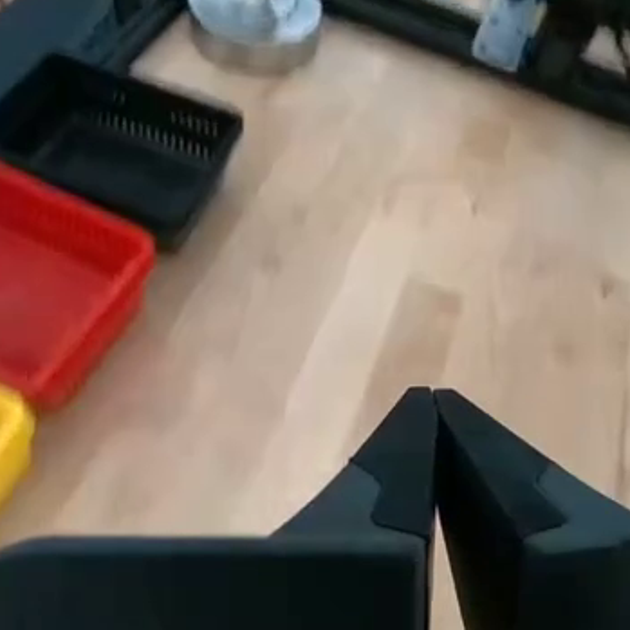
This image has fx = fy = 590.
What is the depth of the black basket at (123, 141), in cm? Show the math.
True size: about 15.8 cm
Edges: (20, 82), (215, 188)
Size in pixels = sqrt((215 - 20)^2 + (188 - 82)^2) = 222 px
Distance = focal length * true size / size in pixels = 590 * 15.8 / 222 = 42.0 cm
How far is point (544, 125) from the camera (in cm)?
58.7
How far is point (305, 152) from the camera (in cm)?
50.3
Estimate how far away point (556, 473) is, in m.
0.070
